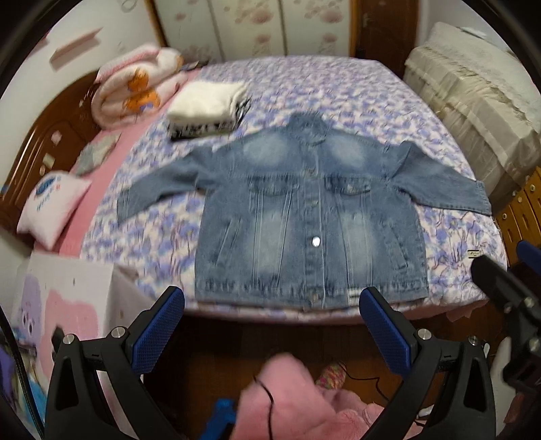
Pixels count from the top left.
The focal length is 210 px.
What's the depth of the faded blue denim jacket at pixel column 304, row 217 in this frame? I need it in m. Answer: 0.436m
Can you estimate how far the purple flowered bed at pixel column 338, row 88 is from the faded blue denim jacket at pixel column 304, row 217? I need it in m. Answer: 0.786m
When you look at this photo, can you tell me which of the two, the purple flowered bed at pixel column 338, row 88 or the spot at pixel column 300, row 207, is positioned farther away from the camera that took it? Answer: the purple flowered bed at pixel column 338, row 88
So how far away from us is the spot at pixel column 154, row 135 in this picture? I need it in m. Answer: 0.647m
